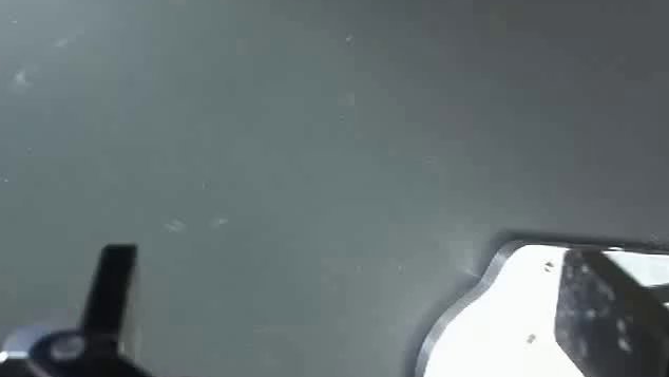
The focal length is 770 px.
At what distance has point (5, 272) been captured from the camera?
452mm

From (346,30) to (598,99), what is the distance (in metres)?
0.163

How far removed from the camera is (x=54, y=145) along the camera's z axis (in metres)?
0.448

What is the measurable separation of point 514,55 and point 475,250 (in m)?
0.123

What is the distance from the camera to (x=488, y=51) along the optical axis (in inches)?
19.38

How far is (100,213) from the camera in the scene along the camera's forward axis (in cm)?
45.9

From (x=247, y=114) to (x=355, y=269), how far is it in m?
0.119

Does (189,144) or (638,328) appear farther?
(189,144)

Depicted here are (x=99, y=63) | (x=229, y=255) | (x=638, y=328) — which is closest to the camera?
(x=638, y=328)

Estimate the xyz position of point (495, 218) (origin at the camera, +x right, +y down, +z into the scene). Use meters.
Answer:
(0.098, 0.018, 0.509)

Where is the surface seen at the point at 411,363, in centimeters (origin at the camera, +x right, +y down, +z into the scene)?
(4.7, 11.3, 51.3)

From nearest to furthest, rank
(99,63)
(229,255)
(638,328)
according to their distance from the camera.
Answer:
(638,328) < (99,63) < (229,255)

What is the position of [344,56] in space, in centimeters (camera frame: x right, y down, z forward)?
(0.5, -8.0, 47.5)

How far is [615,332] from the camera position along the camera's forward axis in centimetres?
14.7

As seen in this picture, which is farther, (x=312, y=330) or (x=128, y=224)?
(x=312, y=330)

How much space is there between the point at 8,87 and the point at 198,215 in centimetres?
13.8

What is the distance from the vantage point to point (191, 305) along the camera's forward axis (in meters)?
0.478

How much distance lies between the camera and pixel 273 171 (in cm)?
47.7

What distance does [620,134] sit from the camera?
1.697ft

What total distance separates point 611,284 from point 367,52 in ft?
1.129

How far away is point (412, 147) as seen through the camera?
491mm

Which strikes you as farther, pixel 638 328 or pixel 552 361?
pixel 552 361

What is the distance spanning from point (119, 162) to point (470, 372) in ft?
0.805
